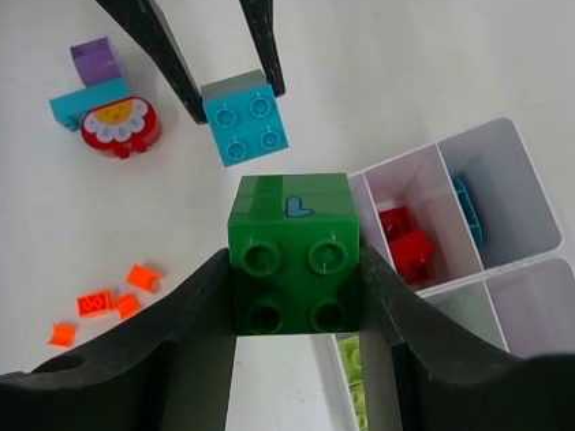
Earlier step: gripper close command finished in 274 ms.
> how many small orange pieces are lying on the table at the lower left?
Four
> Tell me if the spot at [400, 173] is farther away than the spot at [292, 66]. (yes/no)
no
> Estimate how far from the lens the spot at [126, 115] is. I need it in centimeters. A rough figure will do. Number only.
46
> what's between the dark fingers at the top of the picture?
A light blue toy brick
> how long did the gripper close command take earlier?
The gripper close command took 274 ms.
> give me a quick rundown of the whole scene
A black gripper in the foreground holds a green toy brick over a white table, and a second pair of dark fingers at the top holds a light blue one. A divided tray on the right has red, teal and lime pieces in it. Small orange pieces and a cluster of purple, teal and red pieces lie on the left.
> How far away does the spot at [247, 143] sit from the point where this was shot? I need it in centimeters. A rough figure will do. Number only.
25
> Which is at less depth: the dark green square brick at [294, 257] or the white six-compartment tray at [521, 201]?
dark green square brick
